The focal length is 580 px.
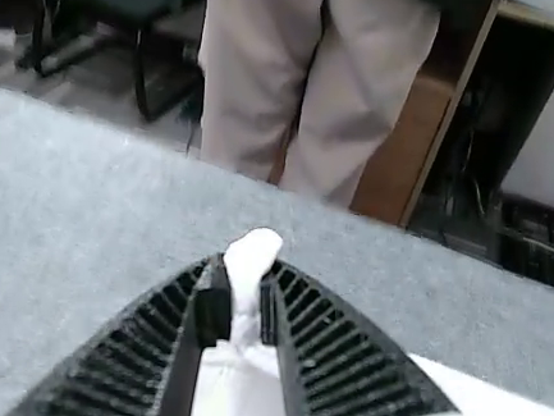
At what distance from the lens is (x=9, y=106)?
66.6 centimetres

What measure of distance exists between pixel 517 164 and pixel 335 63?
1038 millimetres

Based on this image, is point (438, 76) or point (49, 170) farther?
point (438, 76)

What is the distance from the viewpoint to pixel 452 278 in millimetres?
546

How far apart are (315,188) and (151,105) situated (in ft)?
3.464

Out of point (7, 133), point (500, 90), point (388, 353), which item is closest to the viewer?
point (388, 353)

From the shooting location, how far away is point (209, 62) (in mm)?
884

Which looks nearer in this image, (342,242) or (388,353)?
(388,353)

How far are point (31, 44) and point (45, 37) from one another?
0.179 ft

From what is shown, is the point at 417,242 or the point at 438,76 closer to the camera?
the point at 417,242

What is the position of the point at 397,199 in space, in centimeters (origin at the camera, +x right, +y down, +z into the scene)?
(27.1, -2.1, 132.3)

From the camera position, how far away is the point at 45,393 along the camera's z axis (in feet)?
0.285

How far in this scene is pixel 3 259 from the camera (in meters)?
0.502

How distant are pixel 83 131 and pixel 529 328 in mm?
491

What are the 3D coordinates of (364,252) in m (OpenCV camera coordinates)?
(0.082, 0.042, 0.556)

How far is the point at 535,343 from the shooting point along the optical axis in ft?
1.634

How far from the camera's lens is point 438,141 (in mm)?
1211

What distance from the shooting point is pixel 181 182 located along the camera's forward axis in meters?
0.606

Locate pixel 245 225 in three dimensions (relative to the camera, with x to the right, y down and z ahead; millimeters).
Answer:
(-31, 17, 569)

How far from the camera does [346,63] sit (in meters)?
0.814

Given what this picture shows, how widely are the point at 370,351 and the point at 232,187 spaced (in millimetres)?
520

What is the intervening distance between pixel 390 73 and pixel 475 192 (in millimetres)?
1025

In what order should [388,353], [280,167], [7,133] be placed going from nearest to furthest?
1. [388,353]
2. [7,133]
3. [280,167]
